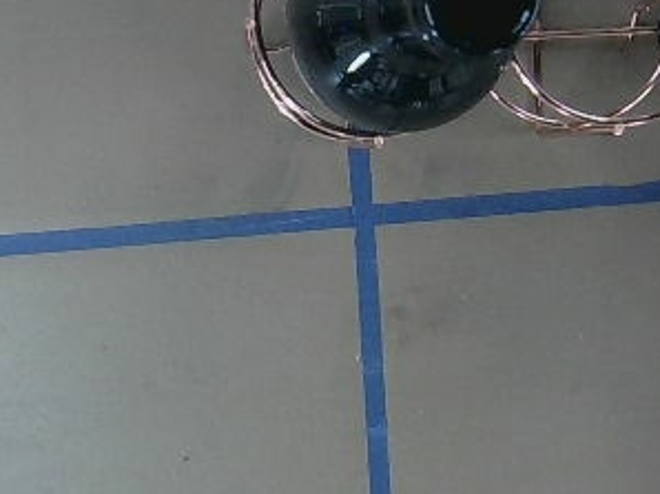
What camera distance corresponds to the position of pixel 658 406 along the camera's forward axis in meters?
0.50

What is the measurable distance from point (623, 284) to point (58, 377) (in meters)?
0.27

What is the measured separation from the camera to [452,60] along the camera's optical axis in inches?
9.27

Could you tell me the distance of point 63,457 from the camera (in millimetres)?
482

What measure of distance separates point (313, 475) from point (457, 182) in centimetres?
15.5

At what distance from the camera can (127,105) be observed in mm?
471

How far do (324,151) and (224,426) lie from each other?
0.454 feet

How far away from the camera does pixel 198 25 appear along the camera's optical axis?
471mm

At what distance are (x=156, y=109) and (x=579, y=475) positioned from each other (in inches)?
10.49

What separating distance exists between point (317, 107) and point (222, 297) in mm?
99

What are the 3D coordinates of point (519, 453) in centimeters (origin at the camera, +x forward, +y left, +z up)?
(49.9, -9.1, -10.0)

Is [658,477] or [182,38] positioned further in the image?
[658,477]

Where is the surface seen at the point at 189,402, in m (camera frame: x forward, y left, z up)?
(0.485, 0.067, -0.074)

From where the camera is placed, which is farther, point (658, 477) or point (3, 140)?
point (658, 477)

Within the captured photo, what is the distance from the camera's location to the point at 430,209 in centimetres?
48.6

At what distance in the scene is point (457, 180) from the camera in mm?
486

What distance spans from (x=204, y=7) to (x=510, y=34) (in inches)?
10.54

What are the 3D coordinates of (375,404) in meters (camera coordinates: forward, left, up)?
(0.491, -0.022, -0.075)

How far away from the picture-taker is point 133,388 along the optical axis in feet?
1.58

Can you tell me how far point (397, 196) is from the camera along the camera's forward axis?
0.48 metres
